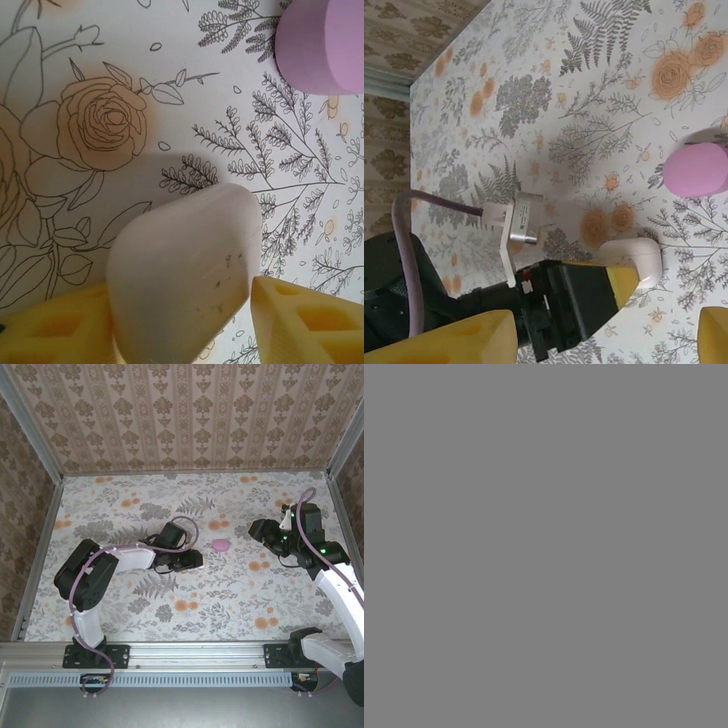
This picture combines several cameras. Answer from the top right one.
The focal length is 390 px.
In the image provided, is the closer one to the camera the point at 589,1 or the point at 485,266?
the point at 589,1

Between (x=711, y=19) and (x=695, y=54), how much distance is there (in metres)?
0.032

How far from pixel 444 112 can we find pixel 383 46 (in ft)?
0.696

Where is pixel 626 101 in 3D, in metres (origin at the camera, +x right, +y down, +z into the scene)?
(0.081, -0.081, 0.383)

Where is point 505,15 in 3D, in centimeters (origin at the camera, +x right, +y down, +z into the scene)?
(-5.9, -24.9, 58.5)

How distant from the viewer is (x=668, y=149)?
0.339 metres

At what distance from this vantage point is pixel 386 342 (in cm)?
27.6

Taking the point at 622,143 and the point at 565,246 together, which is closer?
the point at 622,143

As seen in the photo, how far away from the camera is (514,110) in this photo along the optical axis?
545mm

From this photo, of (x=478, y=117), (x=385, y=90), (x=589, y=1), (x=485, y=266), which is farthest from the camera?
(x=385, y=90)

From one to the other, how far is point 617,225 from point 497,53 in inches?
13.75

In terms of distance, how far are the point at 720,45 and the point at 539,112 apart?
0.813 ft

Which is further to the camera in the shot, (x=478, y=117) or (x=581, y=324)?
(x=478, y=117)

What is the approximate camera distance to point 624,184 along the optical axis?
37.6 cm

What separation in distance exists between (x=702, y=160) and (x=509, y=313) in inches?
9.30

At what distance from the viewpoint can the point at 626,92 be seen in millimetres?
383

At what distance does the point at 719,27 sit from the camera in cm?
30.6

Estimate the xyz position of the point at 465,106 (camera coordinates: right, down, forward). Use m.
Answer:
(-0.132, -0.124, 0.663)

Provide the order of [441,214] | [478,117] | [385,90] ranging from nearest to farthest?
[478,117] → [441,214] → [385,90]

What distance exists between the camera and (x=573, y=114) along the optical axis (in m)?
0.446

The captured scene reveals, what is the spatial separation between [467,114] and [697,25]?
0.421 metres

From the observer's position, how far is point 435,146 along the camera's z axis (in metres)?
0.745

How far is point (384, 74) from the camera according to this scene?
2.944 feet
